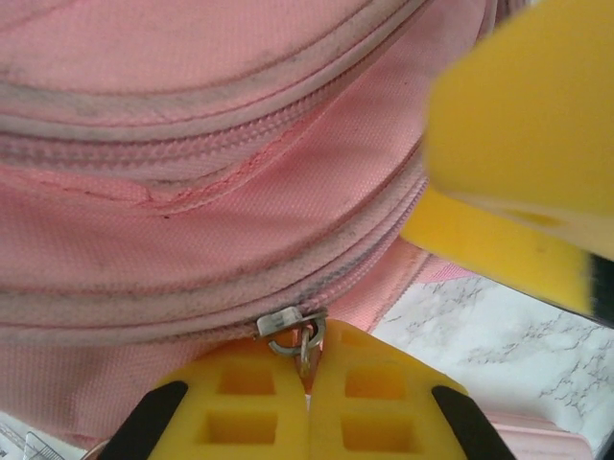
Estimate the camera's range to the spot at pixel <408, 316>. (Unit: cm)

roughly 22.5 cm

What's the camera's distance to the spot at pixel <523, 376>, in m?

roughly 0.262 m

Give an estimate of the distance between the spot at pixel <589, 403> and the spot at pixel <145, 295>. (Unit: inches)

roughly 14.1 in

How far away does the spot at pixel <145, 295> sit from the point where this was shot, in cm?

roughly 6.7 cm

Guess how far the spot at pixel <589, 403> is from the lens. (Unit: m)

roughly 0.290 m

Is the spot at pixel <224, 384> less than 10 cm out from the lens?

yes

